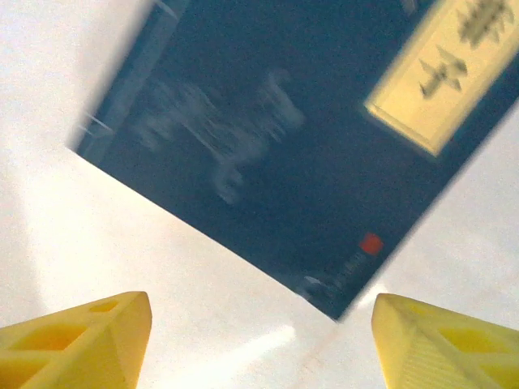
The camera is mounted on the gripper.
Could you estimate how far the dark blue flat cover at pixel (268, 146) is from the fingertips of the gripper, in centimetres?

approx. 5.9 cm

